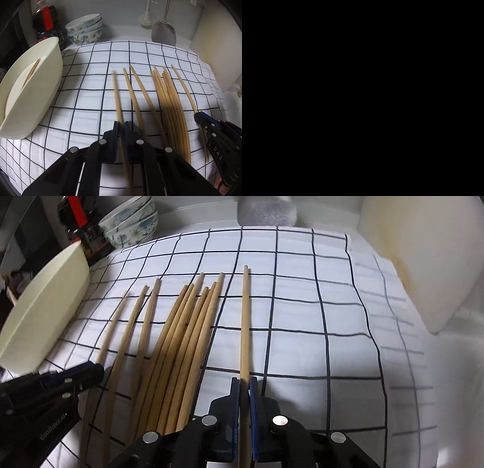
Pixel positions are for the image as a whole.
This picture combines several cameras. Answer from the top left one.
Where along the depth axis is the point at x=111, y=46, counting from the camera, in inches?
8.3
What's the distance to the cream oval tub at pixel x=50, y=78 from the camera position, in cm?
11.3
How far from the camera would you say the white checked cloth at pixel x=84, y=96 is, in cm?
15.3
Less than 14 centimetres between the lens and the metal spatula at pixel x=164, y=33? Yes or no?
No
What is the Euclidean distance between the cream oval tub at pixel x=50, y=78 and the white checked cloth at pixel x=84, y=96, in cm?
7.0
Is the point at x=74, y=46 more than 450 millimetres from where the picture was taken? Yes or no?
No
